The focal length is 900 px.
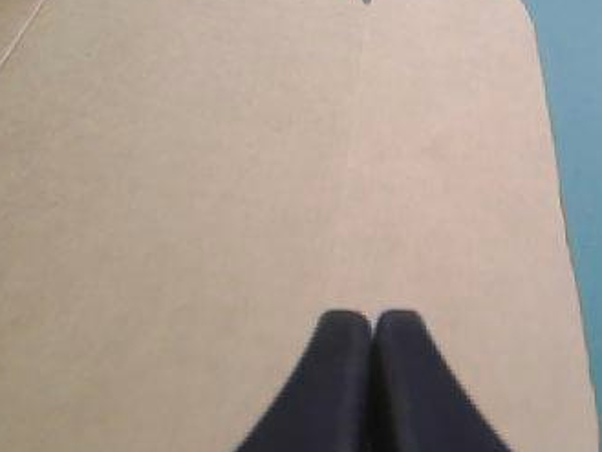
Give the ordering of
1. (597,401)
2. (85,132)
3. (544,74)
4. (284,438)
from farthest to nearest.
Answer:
(544,74)
(85,132)
(597,401)
(284,438)

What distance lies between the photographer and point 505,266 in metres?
0.37

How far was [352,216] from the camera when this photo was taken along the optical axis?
38.8 centimetres

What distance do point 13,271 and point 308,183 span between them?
0.411ft

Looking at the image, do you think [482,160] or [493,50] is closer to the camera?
[482,160]

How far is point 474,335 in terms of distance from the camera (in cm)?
34.7

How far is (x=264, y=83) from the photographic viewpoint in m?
0.45

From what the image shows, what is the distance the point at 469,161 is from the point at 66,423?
213 millimetres

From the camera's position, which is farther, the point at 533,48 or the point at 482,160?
the point at 533,48

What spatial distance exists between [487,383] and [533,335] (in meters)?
0.03

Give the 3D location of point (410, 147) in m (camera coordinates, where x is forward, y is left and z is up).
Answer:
(0.425, -0.052, 0.037)

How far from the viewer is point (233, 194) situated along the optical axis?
0.39 meters

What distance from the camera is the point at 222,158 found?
16.01 inches

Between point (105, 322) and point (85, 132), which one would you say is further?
point (85, 132)

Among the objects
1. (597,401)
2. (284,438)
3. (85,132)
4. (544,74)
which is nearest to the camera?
(284,438)

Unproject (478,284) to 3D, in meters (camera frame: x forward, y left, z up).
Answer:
(0.366, -0.072, -0.024)

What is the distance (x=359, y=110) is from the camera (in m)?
0.44

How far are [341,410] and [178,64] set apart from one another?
38.3 centimetres

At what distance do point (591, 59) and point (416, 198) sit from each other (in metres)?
0.17

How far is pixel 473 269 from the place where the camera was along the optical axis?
37.1 cm

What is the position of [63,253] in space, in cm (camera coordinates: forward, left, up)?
(35.9, 9.1, -1.0)

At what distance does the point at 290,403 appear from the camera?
0.311 ft

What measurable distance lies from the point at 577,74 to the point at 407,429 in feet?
1.41
